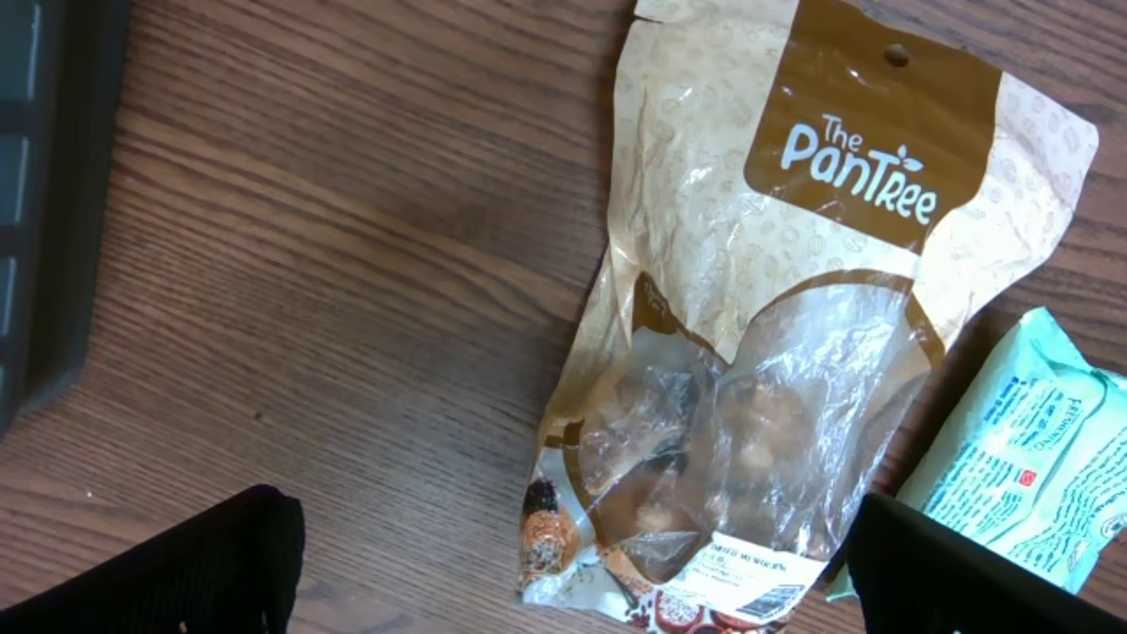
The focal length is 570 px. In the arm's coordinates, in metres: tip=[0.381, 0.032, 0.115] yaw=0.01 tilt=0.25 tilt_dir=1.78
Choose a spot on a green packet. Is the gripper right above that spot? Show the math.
Green packet: at (1018, 478)
Going straight down, the gripper lands at: (578, 347)
Error right in the image ≈ 0.148 m
Error up in the image ≈ -0.037 m
Image right, in the arm's axes = (cos(yaw), sin(yaw)) = (cos(0.01), sin(0.01)) = (1.000, 0.010)
Image up, in the arm's axes = (-sin(yaw), cos(yaw)) = (-0.010, 1.000)
Move = error right × image right + error up × image up = 0.148 × (1.000, 0.010) + (-0.037) × (-0.010, 1.000) = (0.148, -0.036) m
New position = tip + move = (0.381, 0.032) + (0.148, -0.036) = (0.529, -0.004) m
Length of the move = √(0.148² + (-0.036)²) = 0.152 m
Lined up (within 0.02 m)? 0.152 ≥ 0.02, so no
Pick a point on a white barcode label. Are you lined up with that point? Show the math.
White barcode label: at (749, 580)
Going straight down, the gripper lands at: (578, 347)
Error right in the image ≈ 0.058 m
Error up in the image ≈ -0.070 m
Image right, in the arm's axes = (cos(yaw), sin(yaw)) = (cos(0.01), sin(0.01)) = (1.000, 0.010)
Image up, in the arm's axes = (-sin(yaw), cos(yaw)) = (-0.010, 1.000)
Move = error right × image right + error up × image up = 0.058 × (1.000, 0.010) + (-0.070) × (-0.010, 1.000) = (0.059, -0.069) m
New position = tip + move = (0.381, 0.032) + (0.059, -0.069) = (0.440, -0.037) m
Length of the move = √(0.059² + (-0.069)²) = 0.091 m
Lined up (within 0.02 m)? 0.091 ≥ 0.02, so no
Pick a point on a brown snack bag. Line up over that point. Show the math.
Brown snack bag: at (847, 178)
Going straight down, the gripper lands at: (578, 347)
Error right in the image ≈ 0.076 m
Error up in the image ≈ 0.059 m
Image right, in the arm's axes = (cos(yaw), sin(yaw)) = (cos(0.01), sin(0.01)) = (1.000, 0.010)
Image up, in the arm's axes = (-sin(yaw), cos(yaw)) = (-0.010, 1.000)
Move = error right × image right + error up × image up = 0.076 × (1.000, 0.010) + 0.059 × (-0.010, 1.000) = (0.075, 0.060) m
New position = tip + move = (0.381, 0.032) + (0.075, 0.060) = (0.456, 0.092) m
Length of the move = √(0.075² + 0.060²) = 0.096 m
Lined up already (within 0.02 m)? 0.096 ≥ 0.02, so no
